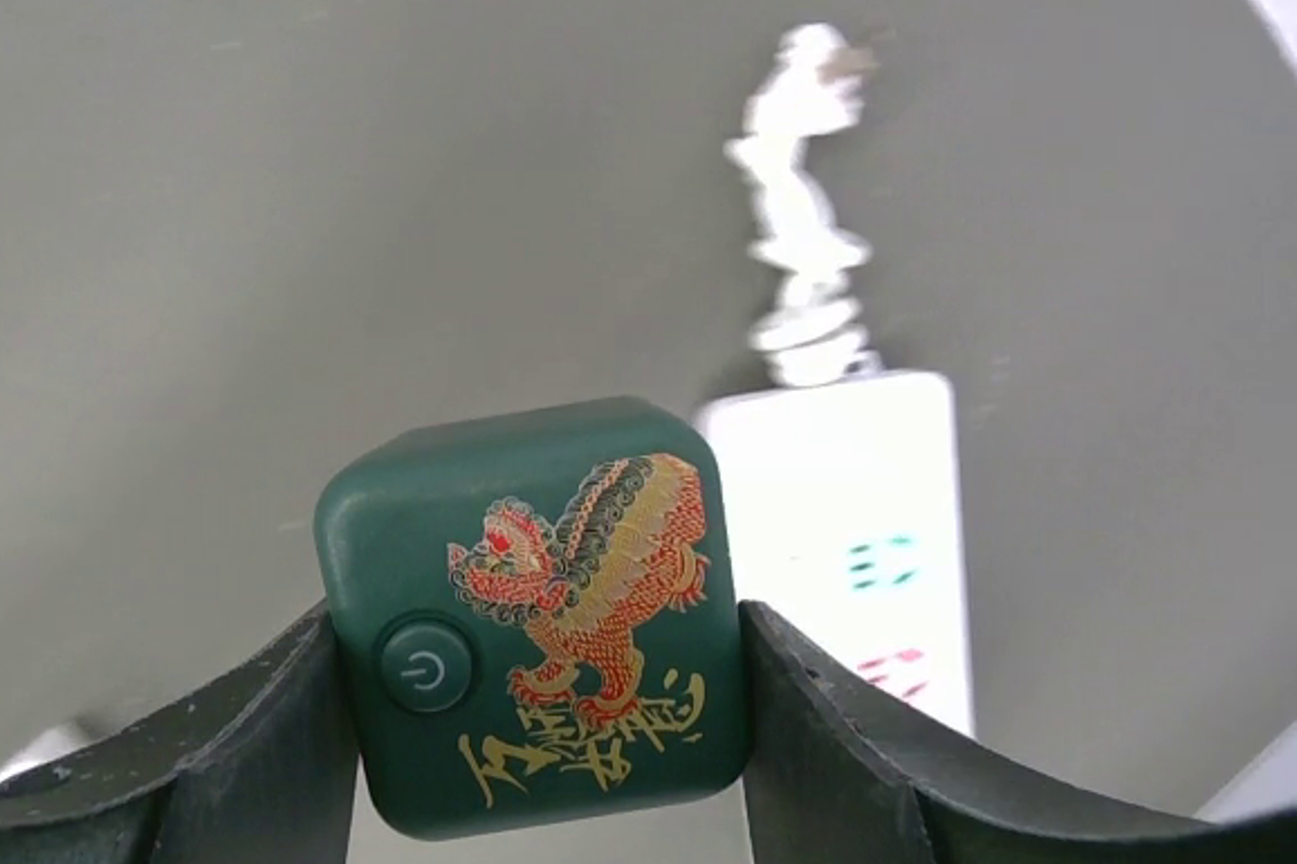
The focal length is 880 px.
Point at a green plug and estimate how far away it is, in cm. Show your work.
Pixel: (526, 566)
Opposite edges: (342, 648), (732, 587)
Apparent span = √((732 − 342)² + (648 − 587)²) = 395 px
Physical span ≈ 5.5 cm
Depth = focal length × physical span ÷ apparent span = 880 × 5.5 ÷ 395 = 12.3 cm
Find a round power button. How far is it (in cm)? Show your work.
Pixel: (427, 667)
Opposite edges: (380, 667), (470, 667)
Apparent span = 470 − 380 = 90 px
Physical span ≈ 1.2 cm
Depth = focal length × physical span ÷ apparent span = 880 × 1.2 ÷ 90 = 11.7 cm
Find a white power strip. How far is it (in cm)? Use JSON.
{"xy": [840, 472], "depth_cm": 29.0}
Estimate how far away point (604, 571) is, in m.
0.118
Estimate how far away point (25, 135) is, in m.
0.264
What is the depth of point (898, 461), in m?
0.291
